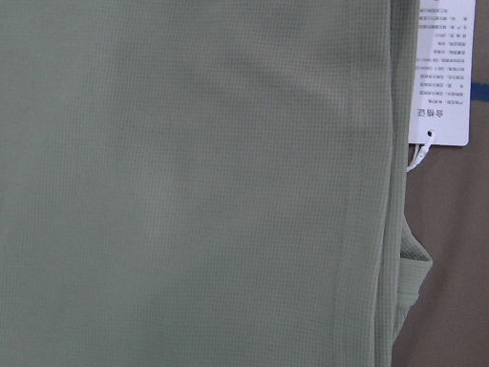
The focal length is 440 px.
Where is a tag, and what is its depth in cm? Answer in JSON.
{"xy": [442, 73], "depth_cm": 24.7}
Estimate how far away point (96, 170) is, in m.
0.27
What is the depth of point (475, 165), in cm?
24.6
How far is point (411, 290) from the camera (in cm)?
24.0
